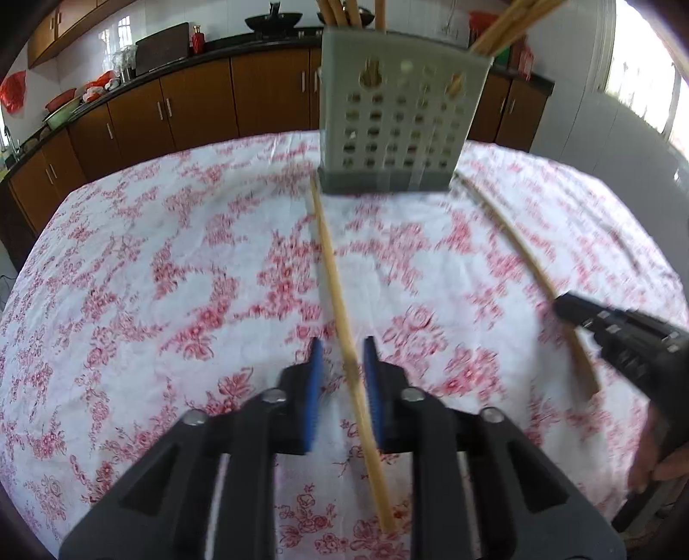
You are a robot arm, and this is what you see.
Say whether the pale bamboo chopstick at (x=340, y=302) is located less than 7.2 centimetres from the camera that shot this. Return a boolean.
False

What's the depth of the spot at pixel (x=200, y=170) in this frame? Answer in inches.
9.8 inches.

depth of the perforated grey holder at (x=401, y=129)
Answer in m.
0.181 metres.

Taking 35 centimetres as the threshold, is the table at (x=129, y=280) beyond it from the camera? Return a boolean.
False

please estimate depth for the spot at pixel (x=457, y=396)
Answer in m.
0.122 metres.

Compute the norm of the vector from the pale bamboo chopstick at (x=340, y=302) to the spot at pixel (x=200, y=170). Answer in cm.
23.3 centimetres.

